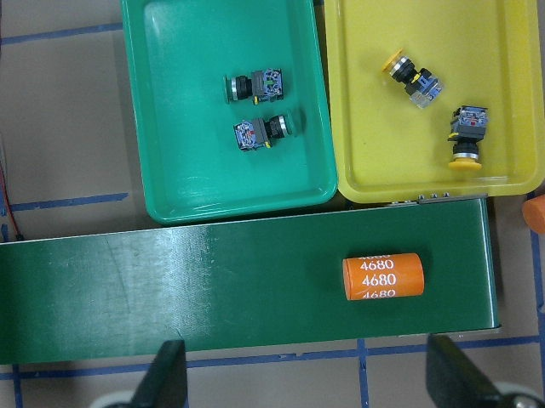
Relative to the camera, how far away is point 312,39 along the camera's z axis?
50.9cm

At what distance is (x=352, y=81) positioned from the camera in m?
0.532

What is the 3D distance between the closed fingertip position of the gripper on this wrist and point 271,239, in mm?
310

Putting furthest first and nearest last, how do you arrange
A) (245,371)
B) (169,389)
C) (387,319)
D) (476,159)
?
(245,371) → (476,159) → (387,319) → (169,389)

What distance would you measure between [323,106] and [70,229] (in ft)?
1.275

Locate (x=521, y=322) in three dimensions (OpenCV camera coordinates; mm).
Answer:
(331, 157, 525)

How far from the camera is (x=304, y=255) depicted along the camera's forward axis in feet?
1.535

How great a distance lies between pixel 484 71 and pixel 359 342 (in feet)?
1.311

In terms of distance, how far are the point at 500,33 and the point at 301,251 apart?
0.392 meters

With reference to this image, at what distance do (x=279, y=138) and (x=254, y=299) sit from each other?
0.705 feet

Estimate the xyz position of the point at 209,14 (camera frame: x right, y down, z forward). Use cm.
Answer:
(-8.8, -26.3, 54.1)

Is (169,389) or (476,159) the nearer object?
(169,389)

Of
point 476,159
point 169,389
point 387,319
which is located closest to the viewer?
point 169,389

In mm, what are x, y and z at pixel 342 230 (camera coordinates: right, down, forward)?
(81, 30, 466)

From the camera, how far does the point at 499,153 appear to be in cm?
52.4

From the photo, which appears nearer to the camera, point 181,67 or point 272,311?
point 272,311

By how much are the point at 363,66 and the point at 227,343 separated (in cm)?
39.8

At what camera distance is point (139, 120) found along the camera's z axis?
1.732ft

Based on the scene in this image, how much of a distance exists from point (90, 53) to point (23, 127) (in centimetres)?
14.3

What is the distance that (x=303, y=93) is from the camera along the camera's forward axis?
1.746 feet

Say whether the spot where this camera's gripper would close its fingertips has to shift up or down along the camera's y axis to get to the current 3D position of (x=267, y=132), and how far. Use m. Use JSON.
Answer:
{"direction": "up", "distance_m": 0.152}

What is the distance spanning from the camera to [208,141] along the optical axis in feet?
1.781

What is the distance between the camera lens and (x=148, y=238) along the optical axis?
18.75 inches

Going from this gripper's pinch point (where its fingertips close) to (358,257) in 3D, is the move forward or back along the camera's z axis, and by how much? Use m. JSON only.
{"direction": "forward", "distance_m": 0.296}

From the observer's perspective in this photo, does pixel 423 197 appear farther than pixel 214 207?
No

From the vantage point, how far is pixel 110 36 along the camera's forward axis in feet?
1.804

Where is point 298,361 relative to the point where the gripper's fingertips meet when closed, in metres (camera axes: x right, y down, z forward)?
(0.022, 0.156, 0.378)
